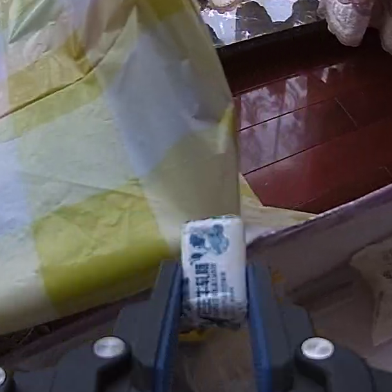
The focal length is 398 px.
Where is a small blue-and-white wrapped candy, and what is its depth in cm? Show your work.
Pixel: (214, 271)
Edge pixels: (182, 271), (246, 269)
Apparent size = √((246 - 182)² + (271 - 269)²) = 64 px
True size ≈ 1.9 cm
Distance from the camera = focal length · true size / apparent size = 398 · 1.9 / 64 = 11.8 cm
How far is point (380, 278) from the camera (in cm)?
26.1
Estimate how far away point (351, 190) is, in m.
0.904
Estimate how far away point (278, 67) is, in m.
1.133
